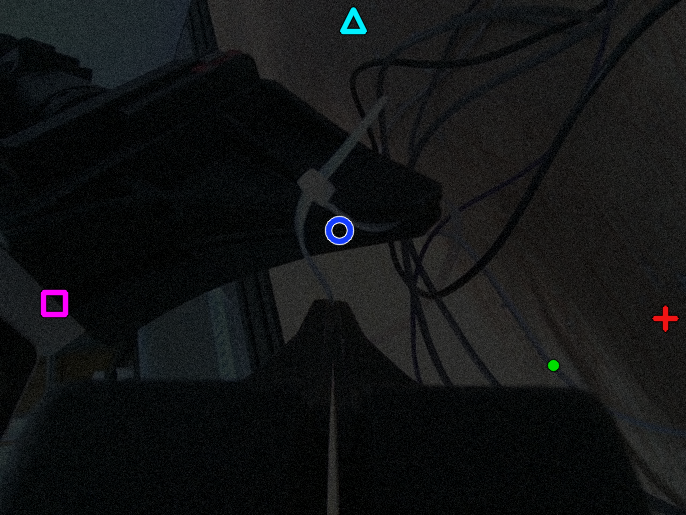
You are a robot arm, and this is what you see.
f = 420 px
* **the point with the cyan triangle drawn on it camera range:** 27.7 centimetres
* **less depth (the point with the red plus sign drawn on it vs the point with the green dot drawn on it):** the point with the red plus sign drawn on it
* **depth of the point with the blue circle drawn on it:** 13.1 centimetres
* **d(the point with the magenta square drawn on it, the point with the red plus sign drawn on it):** 20.1 centimetres
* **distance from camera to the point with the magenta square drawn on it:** 14.1 centimetres
